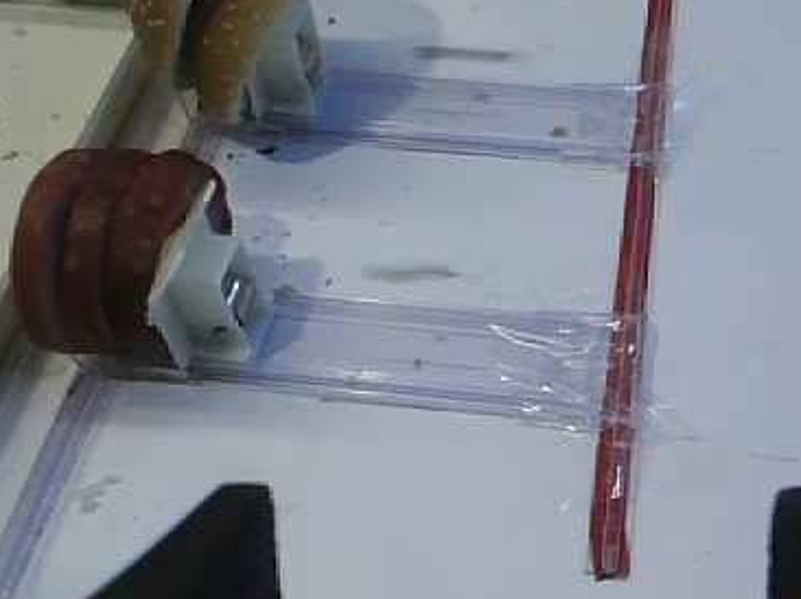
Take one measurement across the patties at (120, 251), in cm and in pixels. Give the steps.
True span ≈ 5.9 cm
Opposite edges: (120, 149), (120, 350)
Apparent span = 350 − 149 = 201 px
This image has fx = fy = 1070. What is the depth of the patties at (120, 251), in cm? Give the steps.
Distance = focal length × true span ÷ apparent span = 1070 × 5.9 ÷ 201 = 31.4 cm
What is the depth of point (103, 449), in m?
0.326
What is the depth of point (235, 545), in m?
0.103
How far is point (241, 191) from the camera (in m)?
0.387
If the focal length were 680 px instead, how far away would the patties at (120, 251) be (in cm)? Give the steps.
Distance = focal length × true span ÷ apparent span = 680 × 5.9 ÷ 201 = 20.0 cm
